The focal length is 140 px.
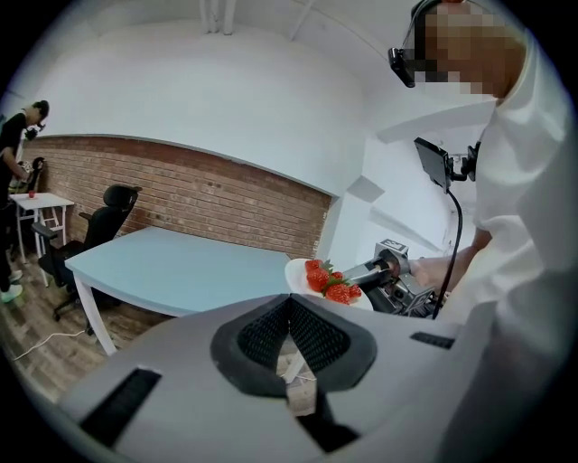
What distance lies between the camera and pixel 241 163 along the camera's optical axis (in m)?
1.023

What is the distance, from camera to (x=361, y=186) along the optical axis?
1146 mm

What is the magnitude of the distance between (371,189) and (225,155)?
1.299 meters

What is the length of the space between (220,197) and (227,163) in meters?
0.286

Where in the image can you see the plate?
[297,272]

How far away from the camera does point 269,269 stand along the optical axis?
83.1cm

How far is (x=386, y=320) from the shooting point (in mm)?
61

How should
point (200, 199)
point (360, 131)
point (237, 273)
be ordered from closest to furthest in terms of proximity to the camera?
point (237, 273)
point (200, 199)
point (360, 131)

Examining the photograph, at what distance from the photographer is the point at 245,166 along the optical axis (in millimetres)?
1041

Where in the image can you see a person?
[14,136]

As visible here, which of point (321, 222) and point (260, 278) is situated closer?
point (260, 278)

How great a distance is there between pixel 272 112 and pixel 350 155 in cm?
82.8

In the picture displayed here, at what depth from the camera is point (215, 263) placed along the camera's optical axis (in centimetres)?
68.7

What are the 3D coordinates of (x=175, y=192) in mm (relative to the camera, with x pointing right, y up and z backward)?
(-912, 303, -885)

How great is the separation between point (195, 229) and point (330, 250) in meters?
1.204

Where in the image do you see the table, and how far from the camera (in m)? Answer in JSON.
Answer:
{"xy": [171, 262], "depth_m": 0.529}

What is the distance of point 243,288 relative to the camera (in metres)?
0.563

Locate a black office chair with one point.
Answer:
(113, 203)

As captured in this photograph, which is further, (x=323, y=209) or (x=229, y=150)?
(x=323, y=209)

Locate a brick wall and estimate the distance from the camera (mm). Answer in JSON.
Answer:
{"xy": [198, 193], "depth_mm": 956}

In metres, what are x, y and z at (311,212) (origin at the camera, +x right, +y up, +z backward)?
(0.211, 0.169, -1.327)

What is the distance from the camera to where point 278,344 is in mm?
88
